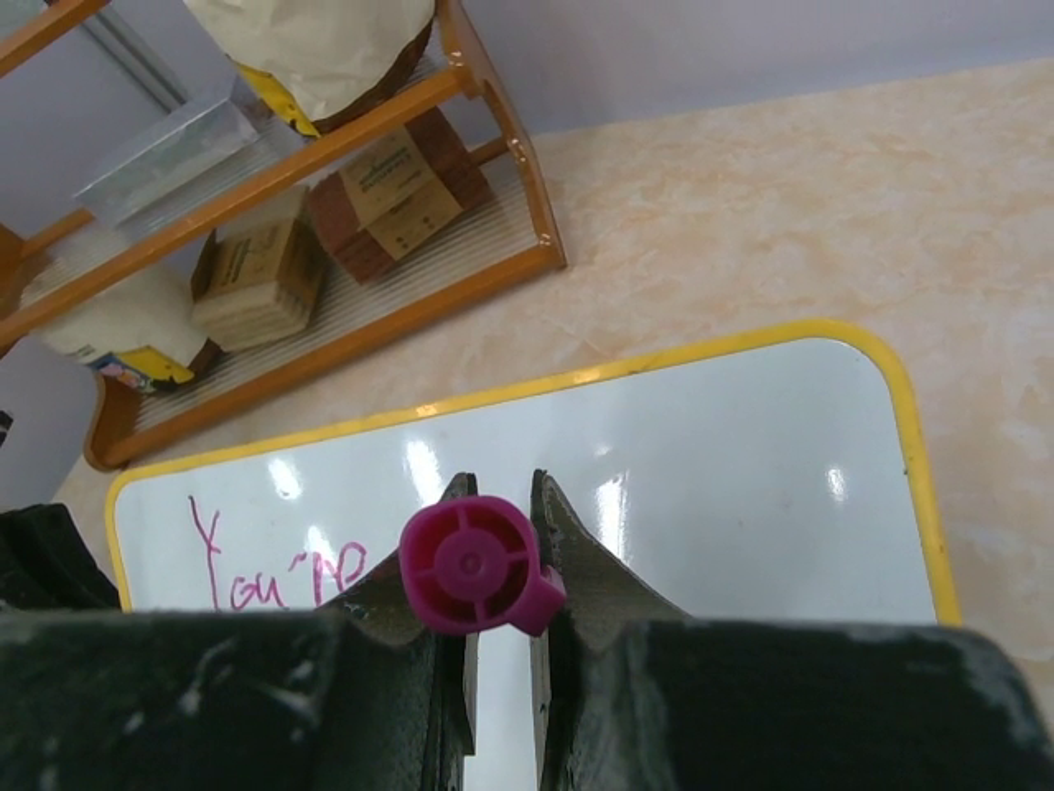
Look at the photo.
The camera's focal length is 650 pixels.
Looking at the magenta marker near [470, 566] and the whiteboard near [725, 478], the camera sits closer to the magenta marker.
